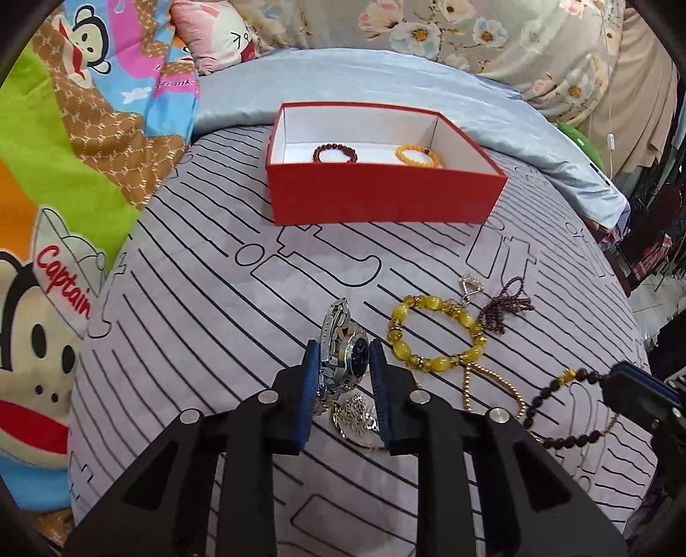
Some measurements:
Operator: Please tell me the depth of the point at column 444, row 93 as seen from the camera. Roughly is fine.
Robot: 53 centimetres.
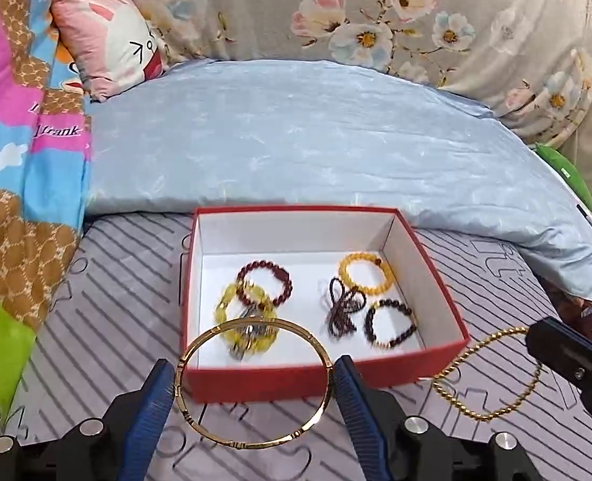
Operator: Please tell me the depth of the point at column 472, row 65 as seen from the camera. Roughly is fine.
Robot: 96 centimetres.
